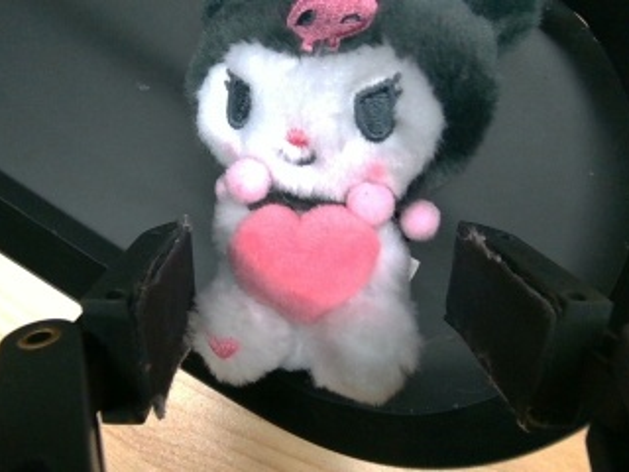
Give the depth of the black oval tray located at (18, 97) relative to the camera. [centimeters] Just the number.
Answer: 13.4
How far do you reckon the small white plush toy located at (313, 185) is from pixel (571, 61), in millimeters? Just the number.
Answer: 97
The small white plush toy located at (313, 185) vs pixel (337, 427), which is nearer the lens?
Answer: small white plush toy located at (313, 185)
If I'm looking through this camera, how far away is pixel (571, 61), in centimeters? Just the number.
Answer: 13.9
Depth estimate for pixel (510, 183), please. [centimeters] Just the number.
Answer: 14.2
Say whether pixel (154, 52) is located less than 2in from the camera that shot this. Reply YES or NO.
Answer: NO
